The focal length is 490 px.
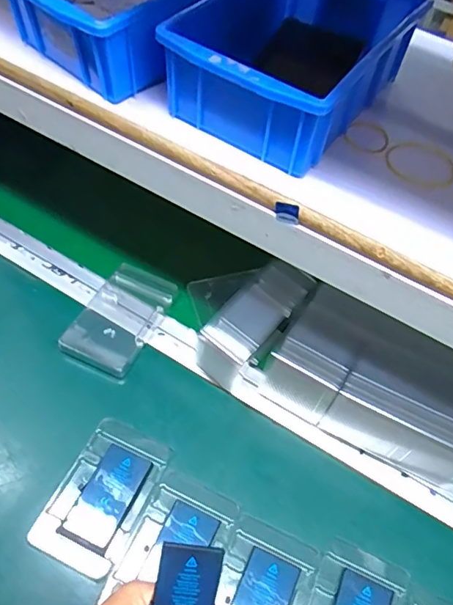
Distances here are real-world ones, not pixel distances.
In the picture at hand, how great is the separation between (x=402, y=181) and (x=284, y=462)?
272 millimetres

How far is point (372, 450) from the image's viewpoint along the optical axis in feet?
1.591

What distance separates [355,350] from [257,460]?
141 mm

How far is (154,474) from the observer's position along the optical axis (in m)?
0.445

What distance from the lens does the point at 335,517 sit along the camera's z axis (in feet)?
1.434

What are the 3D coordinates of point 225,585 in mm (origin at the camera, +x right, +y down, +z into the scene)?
(-1, 238, 397)

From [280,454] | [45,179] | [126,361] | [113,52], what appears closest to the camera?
[113,52]

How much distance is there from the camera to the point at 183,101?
0.383 meters

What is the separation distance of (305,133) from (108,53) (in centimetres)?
15.4

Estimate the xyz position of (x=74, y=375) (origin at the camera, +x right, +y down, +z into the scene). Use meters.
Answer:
(-0.158, 0.076, 0.507)

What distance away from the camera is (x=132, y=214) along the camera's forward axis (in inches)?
35.02

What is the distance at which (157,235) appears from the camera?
0.919 meters

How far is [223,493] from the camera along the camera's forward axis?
0.442m

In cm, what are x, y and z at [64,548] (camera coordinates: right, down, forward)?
(-13.8, 20.9, 40.5)

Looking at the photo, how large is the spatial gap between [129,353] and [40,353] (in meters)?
0.093

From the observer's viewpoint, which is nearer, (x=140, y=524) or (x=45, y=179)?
(x=140, y=524)

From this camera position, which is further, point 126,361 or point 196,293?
point 196,293

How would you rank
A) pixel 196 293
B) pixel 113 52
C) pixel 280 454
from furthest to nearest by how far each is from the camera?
pixel 196 293 → pixel 280 454 → pixel 113 52

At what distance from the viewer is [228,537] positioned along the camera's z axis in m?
0.419

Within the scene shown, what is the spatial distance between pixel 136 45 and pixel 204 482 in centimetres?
36.5

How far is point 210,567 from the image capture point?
334 millimetres

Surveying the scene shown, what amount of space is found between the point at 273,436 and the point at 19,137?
0.552m

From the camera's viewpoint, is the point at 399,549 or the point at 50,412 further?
the point at 50,412
